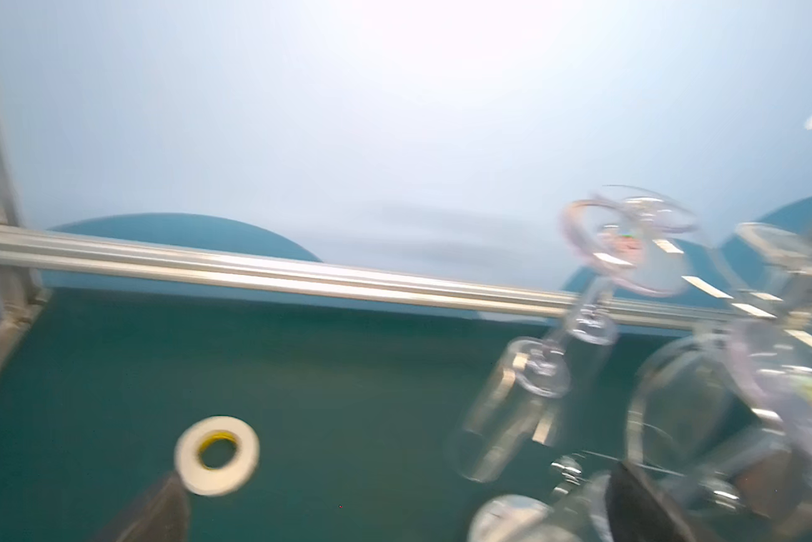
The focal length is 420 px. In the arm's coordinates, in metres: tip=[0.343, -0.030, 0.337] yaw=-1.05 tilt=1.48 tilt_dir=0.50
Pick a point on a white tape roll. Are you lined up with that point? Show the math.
White tape roll: at (208, 481)
Going straight down, the gripper lands: below the image
Error right in the image ≈ -0.093 m
Error up in the image ≈ 0.175 m
Image right, in the arm's axes = (cos(yaw), sin(yaw)) = (cos(-1.05), sin(-1.05)) = (0.498, -0.867)
Image up, in the arm's axes = (-sin(yaw), cos(yaw)) = (0.867, 0.498)
Move = error right × image right + error up × image up = -0.093 × (0.498, -0.867) + 0.175 × (0.867, 0.498) = (0.105, 0.168) m
New position = tip + move = (0.343, -0.030) + (0.105, 0.168) = (0.448, 0.138) m
Length of the move = √(0.105² + 0.168²) = 0.198 m
Lined up (within 0.02 m)? 0.198 ≥ 0.02, so no
